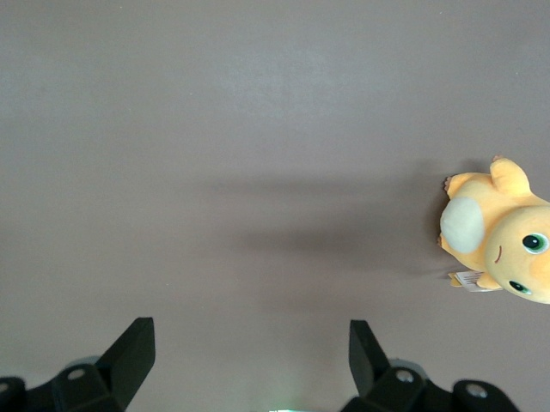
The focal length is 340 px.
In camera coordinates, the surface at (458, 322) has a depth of 625 mm.
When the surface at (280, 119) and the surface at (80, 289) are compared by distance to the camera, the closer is the surface at (280, 119).
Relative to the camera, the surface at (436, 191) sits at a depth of 558 mm.
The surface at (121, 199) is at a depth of 576 mm.
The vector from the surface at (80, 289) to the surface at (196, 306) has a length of 212 mm.
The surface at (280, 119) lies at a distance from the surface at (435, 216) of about 303 mm.
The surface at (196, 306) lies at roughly 632 mm from the camera.
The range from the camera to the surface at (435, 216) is 571 mm.
